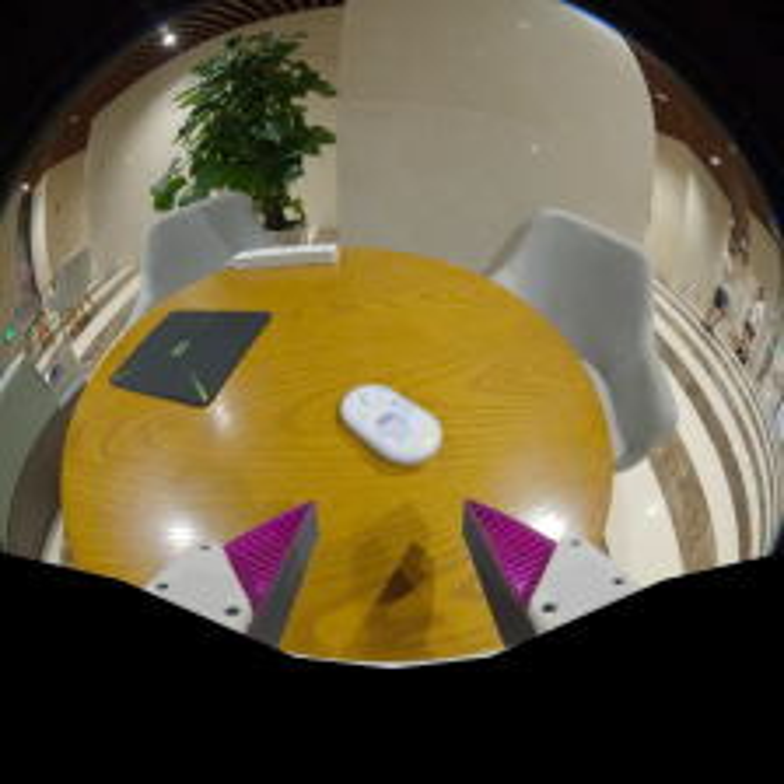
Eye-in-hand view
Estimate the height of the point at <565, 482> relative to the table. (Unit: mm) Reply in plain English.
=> Its height is 0mm.
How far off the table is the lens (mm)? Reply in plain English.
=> The camera is at 239mm.
